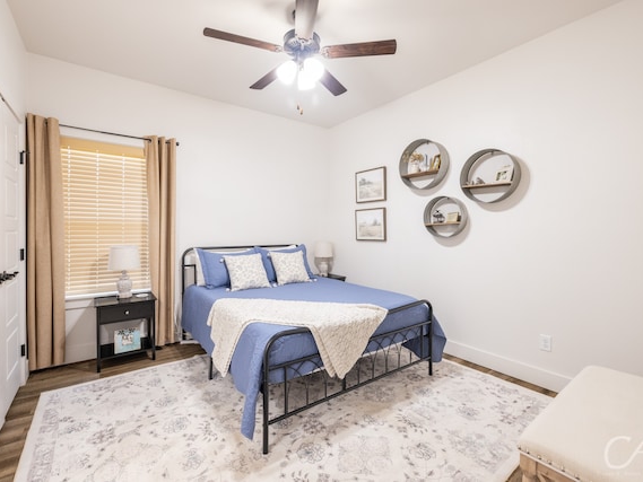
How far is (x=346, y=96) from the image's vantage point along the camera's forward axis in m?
3.84

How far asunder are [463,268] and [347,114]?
255 cm

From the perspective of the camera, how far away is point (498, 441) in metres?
2.02

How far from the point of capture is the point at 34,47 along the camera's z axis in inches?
112

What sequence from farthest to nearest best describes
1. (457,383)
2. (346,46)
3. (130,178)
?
(130,178) → (457,383) → (346,46)

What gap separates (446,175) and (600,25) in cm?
155

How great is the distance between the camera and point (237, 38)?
7.22 ft

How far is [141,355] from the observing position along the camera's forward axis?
3368 millimetres

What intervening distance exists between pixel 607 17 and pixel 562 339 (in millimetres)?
2450

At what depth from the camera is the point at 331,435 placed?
2.08 m

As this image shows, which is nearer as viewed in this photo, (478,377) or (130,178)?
(478,377)

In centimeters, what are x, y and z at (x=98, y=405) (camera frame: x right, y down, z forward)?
(-165, 122, 241)

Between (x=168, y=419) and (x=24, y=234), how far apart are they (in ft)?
6.75

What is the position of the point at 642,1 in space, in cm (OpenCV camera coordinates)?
(219, -164, 223)

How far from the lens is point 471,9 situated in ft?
7.76

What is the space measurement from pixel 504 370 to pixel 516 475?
4.56ft

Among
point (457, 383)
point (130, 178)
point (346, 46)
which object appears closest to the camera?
point (346, 46)

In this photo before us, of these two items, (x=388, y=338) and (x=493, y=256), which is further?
(x=493, y=256)

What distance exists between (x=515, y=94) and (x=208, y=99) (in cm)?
327

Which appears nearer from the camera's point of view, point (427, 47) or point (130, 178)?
point (427, 47)

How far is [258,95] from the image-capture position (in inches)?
150

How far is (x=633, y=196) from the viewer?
2.30 meters

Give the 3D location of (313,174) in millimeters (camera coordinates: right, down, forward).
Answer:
(-119, -1001, 4874)
